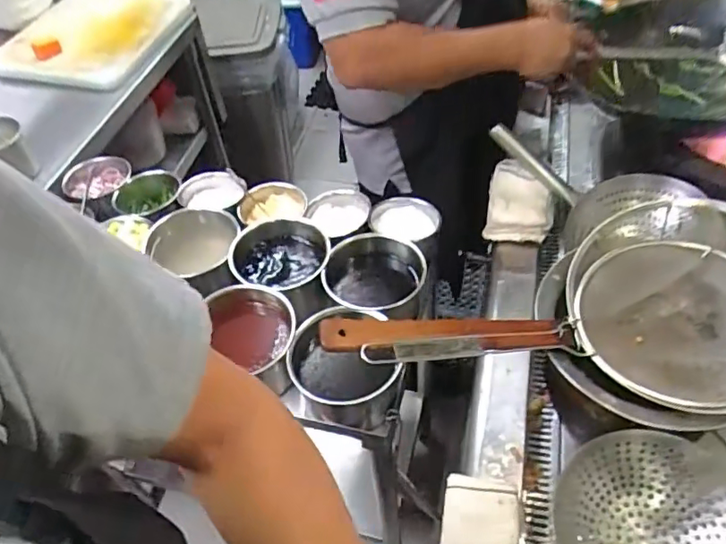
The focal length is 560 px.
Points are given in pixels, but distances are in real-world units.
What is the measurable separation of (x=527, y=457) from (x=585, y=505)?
0.108m

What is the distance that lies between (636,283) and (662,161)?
302mm

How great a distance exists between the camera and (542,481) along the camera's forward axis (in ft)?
2.478

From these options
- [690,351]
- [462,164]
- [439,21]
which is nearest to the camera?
[690,351]

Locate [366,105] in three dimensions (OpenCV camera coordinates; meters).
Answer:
(0.006, -0.283, 0.956)

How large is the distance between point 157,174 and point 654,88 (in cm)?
96.0

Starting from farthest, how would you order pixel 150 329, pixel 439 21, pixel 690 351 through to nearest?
pixel 439 21 > pixel 690 351 > pixel 150 329

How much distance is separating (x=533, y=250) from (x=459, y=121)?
25.3 cm

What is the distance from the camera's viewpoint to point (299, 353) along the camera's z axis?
2.597 ft

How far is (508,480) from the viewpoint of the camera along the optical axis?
707mm

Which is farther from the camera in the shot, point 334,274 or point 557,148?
point 557,148

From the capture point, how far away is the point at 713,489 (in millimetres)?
669

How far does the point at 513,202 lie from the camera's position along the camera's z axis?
0.979 meters

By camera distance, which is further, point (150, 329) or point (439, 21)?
point (439, 21)

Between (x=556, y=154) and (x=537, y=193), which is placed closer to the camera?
(x=537, y=193)

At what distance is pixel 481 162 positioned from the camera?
3.455ft

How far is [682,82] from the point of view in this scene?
1078mm

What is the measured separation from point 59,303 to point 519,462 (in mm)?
638

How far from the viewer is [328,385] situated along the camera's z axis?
2.513ft

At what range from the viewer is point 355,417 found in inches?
31.85

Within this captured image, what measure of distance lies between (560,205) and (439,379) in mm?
706

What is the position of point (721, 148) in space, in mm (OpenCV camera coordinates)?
(627, -217, 975)

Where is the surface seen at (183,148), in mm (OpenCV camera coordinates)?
(-458, -317, 1451)
